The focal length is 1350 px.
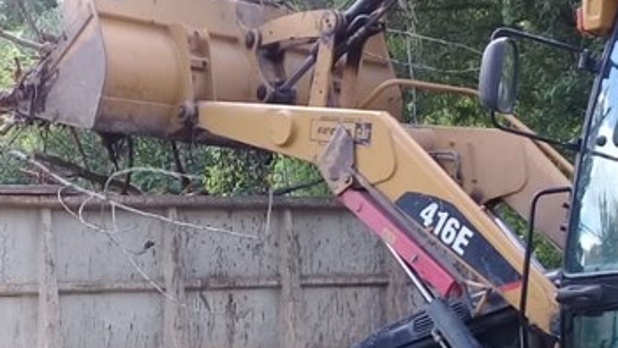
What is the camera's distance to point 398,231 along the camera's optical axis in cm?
564

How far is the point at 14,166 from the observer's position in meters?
10.3

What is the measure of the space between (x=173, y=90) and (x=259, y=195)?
3.73 ft

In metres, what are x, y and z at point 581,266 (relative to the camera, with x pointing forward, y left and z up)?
(4.60, -0.92, -0.31)

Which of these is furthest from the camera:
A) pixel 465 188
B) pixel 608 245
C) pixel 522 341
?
pixel 465 188

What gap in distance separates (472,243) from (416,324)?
0.66 metres

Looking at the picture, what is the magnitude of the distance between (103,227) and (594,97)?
10.7ft

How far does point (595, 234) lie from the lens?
4.55 m

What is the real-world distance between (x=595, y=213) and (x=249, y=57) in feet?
9.78

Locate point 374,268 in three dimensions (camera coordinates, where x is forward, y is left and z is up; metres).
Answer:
(8.00, -0.38, -0.56)

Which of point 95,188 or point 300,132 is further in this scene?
point 95,188

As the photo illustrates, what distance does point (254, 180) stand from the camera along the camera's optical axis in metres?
8.75

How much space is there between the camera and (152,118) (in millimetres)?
6774

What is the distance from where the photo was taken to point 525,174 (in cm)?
640

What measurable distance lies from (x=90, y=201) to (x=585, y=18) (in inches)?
128

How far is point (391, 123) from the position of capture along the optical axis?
571cm

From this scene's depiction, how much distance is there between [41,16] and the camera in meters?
18.4

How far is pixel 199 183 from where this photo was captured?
8.59 m

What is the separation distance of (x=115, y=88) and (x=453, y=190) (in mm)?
1975

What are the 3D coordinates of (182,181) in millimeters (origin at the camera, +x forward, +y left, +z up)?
(8013, 757, -47)

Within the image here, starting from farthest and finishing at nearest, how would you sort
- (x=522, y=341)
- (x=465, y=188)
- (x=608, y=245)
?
(x=465, y=188) → (x=522, y=341) → (x=608, y=245)

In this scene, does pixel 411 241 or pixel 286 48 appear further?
pixel 286 48

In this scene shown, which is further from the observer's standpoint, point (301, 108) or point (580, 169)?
point (301, 108)
